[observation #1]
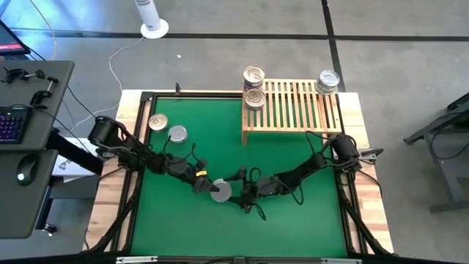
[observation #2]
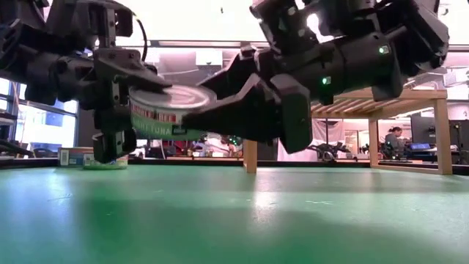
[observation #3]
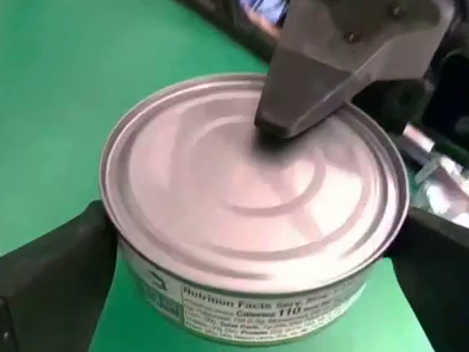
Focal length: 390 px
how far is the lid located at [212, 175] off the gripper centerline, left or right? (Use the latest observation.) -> Left by 0.5 inches
